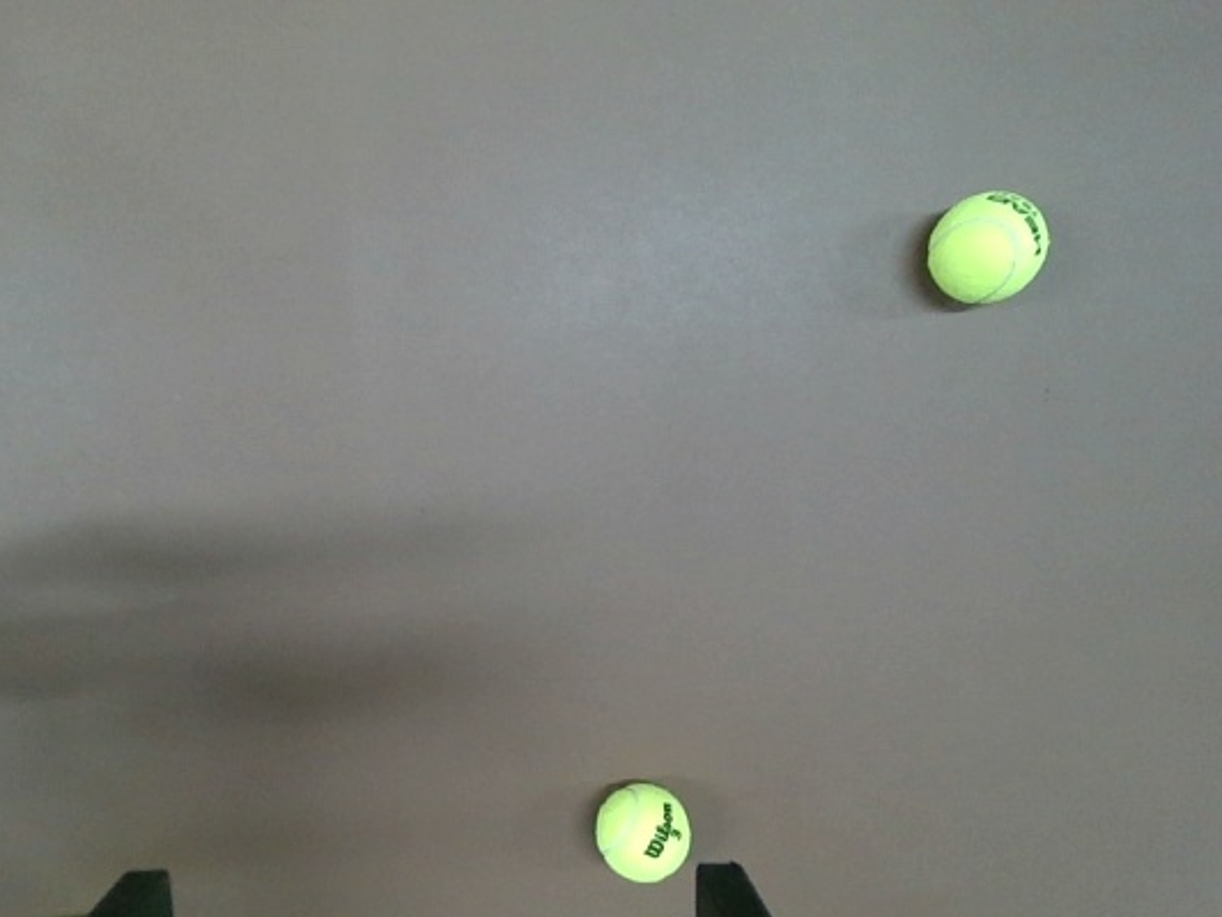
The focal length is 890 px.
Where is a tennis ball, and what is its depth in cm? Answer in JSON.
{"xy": [991, 240], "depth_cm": 54.1}
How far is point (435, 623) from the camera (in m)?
0.65
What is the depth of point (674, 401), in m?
0.61
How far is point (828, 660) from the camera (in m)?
0.65
